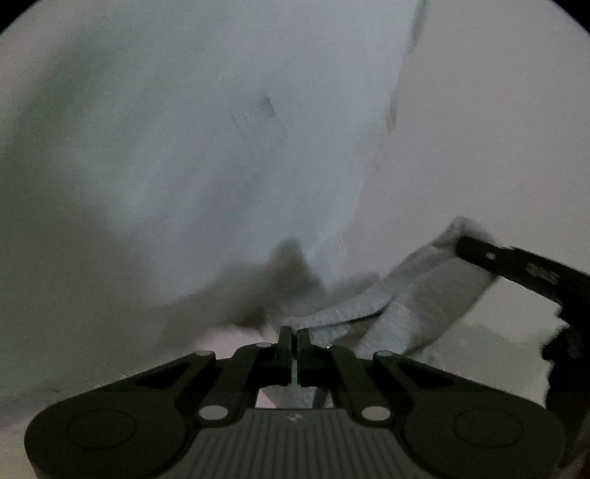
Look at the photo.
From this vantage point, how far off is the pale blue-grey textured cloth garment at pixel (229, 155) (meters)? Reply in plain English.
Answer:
Estimated at 0.280 m.
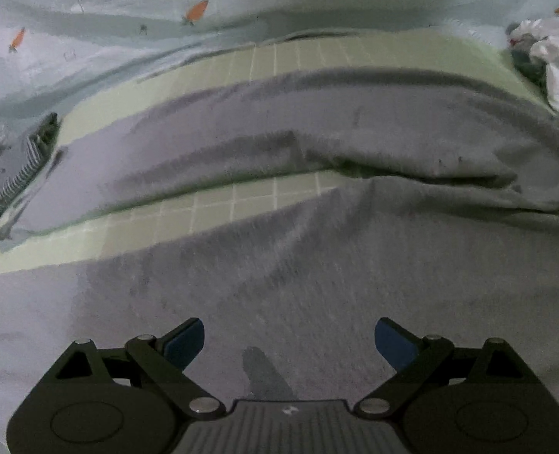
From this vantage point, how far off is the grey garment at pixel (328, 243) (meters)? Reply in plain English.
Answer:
Estimated at 0.199 m.
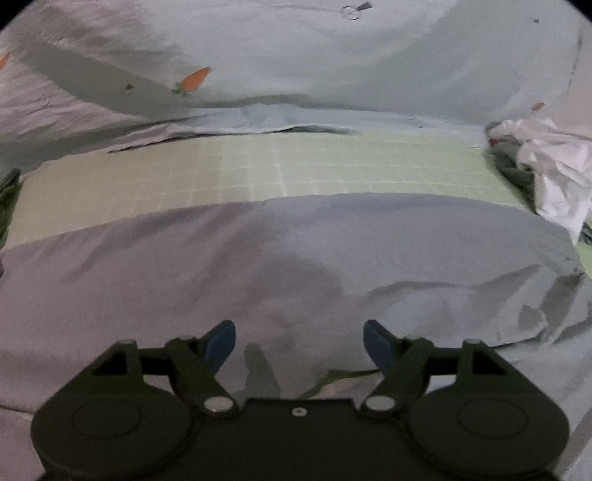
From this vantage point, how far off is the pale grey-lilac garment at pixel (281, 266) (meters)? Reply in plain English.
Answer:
Estimated at 0.249 m.
